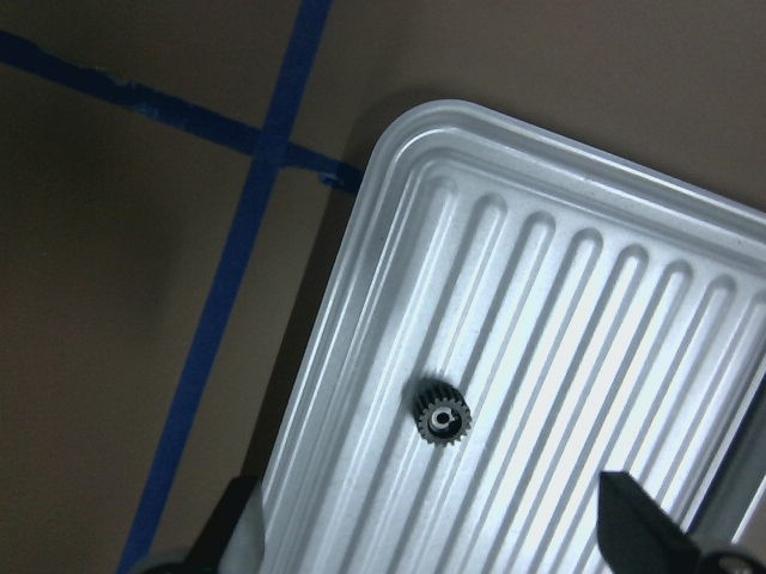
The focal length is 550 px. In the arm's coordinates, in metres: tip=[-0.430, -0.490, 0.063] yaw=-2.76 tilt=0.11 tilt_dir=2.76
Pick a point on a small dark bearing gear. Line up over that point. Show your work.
Small dark bearing gear: at (443, 413)
Where the gripper would land: (404, 409)
Gap right in the image ≈ 0.015 m
Gap up in the image ≈ -0.001 m
Image right, in the arm's axes = (cos(yaw), sin(yaw)) = (cos(-2.76), sin(-2.76)) = (-0.928, -0.372)
Image up, in the arm's axes = (-sin(yaw), cos(yaw)) = (0.372, -0.928)
Move = gap right × image right + gap up × image up = 0.015 × (-0.928, -0.372) + (-0.001) × (0.372, -0.928) = (-0.014, -0.005) m
New position = tip + move = (-0.430, -0.490) + (-0.014, -0.005) = (-0.444, -0.495) m
Distance to move = √((-0.014)² + (-0.005)²) = 0.015 m
Lined up before the move (within 0.02 m)? 0.015 < 0.02, so yes
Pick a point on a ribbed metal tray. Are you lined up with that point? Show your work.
Ribbed metal tray: at (520, 266)
Where the gripper would land: (404, 409)
Gap right in the image ≈ 0.045 m
Gap up in the image ≈ 0.056 m
Image right, in the arm's axes = (cos(yaw), sin(yaw)) = (cos(-2.76), sin(-2.76)) = (-0.928, -0.372)
Image up, in the arm's axes = (-sin(yaw), cos(yaw)) = (0.372, -0.928)
Move = gap right × image right + gap up × image up = 0.045 × (-0.928, -0.372) + 0.056 × (0.372, -0.928) = (-0.021, -0.069) m
New position = tip + move = (-0.430, -0.490) + (-0.021, -0.069) = (-0.451, -0.559) m
Distance to move = √((-0.021)² + (-0.069)²) = 0.072 m
Lined up (within 0.02 m)? 0.072 ≥ 0.02, so no
